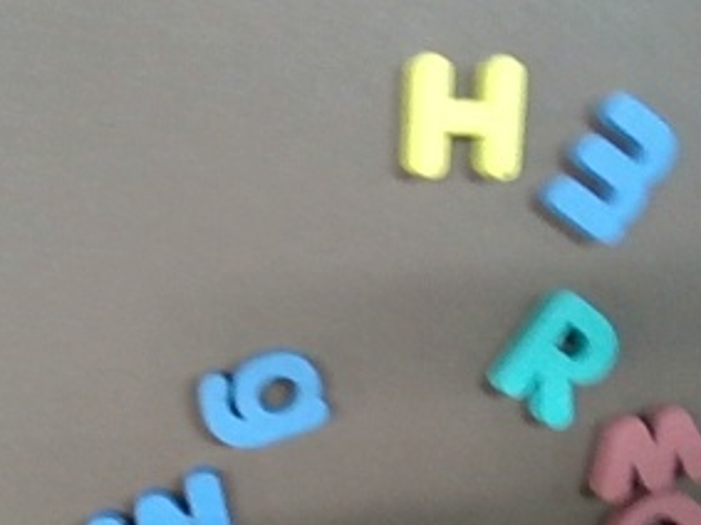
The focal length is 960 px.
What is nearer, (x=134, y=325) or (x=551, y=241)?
(x=134, y=325)

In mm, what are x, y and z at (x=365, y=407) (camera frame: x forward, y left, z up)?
(275, -4, -42)

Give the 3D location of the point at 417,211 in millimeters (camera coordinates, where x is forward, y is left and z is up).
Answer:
(273, -18, 14)

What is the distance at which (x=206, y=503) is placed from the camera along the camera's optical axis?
10.16 inches

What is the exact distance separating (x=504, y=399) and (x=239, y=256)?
0.089 m

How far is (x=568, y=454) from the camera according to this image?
291 millimetres

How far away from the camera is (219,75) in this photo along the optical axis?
25.7 cm

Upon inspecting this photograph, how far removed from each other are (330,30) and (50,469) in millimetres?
141

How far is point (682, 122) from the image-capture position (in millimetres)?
290

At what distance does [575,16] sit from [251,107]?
3.69 inches

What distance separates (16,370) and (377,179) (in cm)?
11.1

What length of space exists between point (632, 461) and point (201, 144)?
6.10 inches

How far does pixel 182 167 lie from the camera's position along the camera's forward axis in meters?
0.257

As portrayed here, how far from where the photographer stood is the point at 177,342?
260mm

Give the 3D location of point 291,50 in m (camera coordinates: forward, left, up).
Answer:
(0.261, 0.016, 0.056)

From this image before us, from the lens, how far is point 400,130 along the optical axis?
27.0 centimetres

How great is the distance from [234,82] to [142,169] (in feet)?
0.109

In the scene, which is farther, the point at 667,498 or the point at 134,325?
the point at 667,498

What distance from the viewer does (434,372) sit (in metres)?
0.279

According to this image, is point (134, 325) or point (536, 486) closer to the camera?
point (134, 325)

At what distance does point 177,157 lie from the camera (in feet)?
0.840
